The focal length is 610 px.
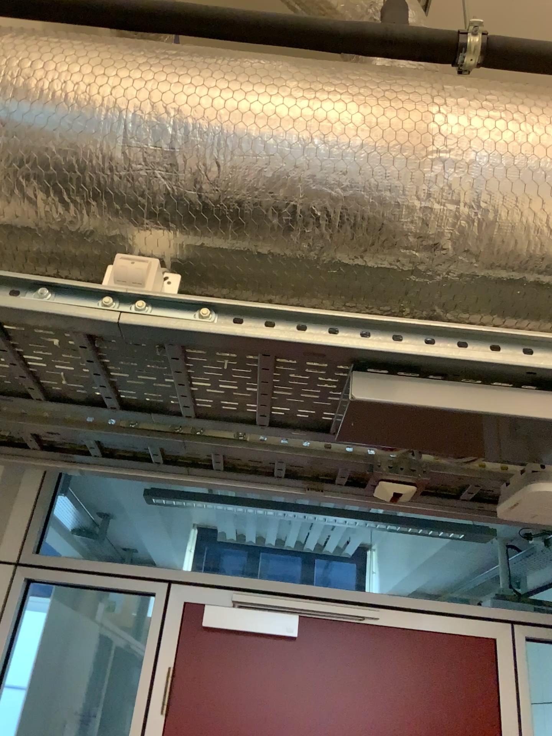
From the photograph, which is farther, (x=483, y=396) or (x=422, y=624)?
(x=422, y=624)

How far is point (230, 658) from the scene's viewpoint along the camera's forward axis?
1.76m

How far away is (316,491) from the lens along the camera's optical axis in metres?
1.50

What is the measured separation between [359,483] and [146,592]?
0.86 m

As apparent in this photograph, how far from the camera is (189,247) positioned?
106cm

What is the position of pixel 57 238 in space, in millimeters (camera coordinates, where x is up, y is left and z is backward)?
(207, 369, -1041)

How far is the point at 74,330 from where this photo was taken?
0.97m

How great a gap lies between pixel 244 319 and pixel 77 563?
4.22 ft

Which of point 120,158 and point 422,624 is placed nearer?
point 120,158

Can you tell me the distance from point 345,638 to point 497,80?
1.51 m

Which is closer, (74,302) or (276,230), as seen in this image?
(74,302)

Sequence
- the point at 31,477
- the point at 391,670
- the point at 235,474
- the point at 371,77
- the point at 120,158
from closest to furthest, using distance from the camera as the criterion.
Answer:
the point at 120,158 → the point at 371,77 → the point at 235,474 → the point at 391,670 → the point at 31,477

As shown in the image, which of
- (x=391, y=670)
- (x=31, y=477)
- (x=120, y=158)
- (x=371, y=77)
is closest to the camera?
(x=120, y=158)

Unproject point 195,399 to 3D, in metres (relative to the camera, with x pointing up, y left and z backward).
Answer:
(-0.07, 0.15, -1.16)

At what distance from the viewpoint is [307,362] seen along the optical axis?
102cm

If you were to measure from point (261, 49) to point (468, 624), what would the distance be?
1.65 meters

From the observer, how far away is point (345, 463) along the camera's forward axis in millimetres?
1328

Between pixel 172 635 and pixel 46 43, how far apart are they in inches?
60.9

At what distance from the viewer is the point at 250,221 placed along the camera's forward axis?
1.00 m

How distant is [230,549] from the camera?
2352 millimetres

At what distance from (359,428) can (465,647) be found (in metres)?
1.16

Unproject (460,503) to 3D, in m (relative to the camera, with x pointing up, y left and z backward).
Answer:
(-0.34, -0.45, -1.48)

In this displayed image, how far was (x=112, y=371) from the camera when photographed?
111 centimetres
